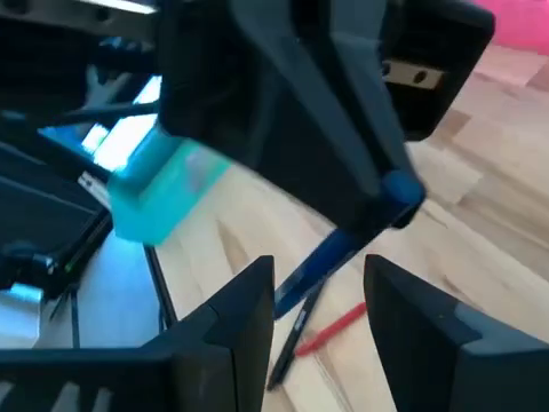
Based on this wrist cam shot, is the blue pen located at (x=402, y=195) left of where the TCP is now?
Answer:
no
